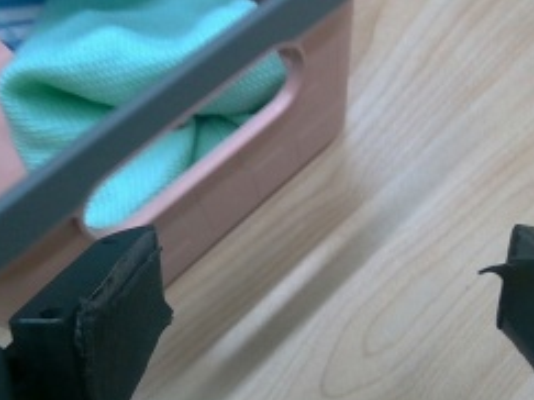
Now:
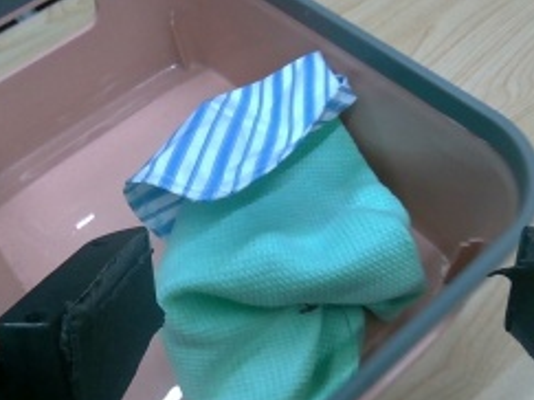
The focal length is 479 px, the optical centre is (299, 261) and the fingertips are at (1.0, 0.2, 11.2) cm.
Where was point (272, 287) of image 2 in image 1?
[118, 76]
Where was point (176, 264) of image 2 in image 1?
[19, 56]
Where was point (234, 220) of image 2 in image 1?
[80, 17]
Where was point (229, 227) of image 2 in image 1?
[74, 21]
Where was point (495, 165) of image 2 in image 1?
out of view
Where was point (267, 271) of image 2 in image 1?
[111, 58]
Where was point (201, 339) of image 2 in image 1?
[50, 138]
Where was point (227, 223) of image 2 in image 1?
[73, 19]
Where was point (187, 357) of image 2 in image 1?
[36, 157]
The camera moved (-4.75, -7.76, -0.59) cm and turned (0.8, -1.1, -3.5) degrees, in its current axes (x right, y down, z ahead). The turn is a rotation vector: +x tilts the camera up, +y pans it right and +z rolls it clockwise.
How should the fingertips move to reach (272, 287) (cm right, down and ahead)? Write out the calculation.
Same point in image 1: (118, 76)
Lens distortion: small
Corrected for the turn = (118, 76) rotated by (-0.8, 1.1, 3.5) degrees = (141, 75)
Parallax in y = 75 - 287 = -212 px
Pixels from centre = 75 - 261 = -186 px
Depth = (focal length × move down - pixels from centre × move ahead) / parallax = (479 × (-7.76) - (-186) × (-0.59)) / (-212) = (-3717.04 - 109.74) / (-212) = -3826.78 / (-212) = 18.1 cm
Right of the camera = (x - centre x) × depth / focal length = (272 - 299) × 18.1 / 479 = -1.0 cm
Down from the camera = (y - centre y) × depth / focal length = (287 - 261) × 18.1 / 479 = 1.0 cm
From the fingertips = (right, down, depth) - fingertips = (-1.0, 1.0, 18.1) - (1.0, 0.2, 11.2) = (-2.0, 0.8, 6.9) cm
Would the fingertips close on that exact spot? no
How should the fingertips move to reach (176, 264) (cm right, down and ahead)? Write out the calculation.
Same point in image 1: (19, 56)
Lens distortion: small
Corrected for the turn = (19, 56) rotated by (-0.8, 1.1, 3.5) degrees = (45, 50)
Parallax in y = 50 - 264 = -214 px
Pixels from centre = 50 - 261 = -211 px
Depth = (focal length × move down - pixels from centre × move ahead) / parallax = (479 × (-7.76) - (-211) × (-0.59)) / (-214) = (-3717.04 - 124.49) / (-214) = -3841.53 / (-214) = 18.0 cm
Right of the camera = (x - centre x) × depth / focal length = (176 - 299) × 18.0 / 479 = -4.6 cm
Down from the camera = (y - centre y) × depth / focal length = (264 - 261) × 18.0 / 479 = 0.1 cm
From the fingertips = (right, down, depth) - fingertips = (-4.6, 0.1, 18.0) - (1.0, 0.2, 11.2) = (-5.6, -0.1, 6.8) cm
Would the fingertips close on that exact spot? no
